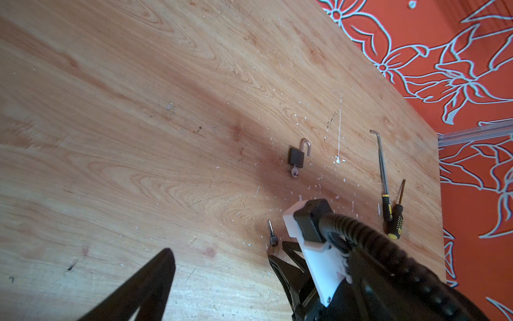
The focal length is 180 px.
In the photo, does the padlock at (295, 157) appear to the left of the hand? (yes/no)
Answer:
No.
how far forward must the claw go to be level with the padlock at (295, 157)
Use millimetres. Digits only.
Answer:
236
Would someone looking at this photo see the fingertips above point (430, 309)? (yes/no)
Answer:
Yes.
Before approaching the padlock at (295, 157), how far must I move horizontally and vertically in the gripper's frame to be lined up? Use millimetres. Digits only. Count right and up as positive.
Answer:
[69, -67]
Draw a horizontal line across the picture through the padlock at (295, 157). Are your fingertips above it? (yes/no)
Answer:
No.
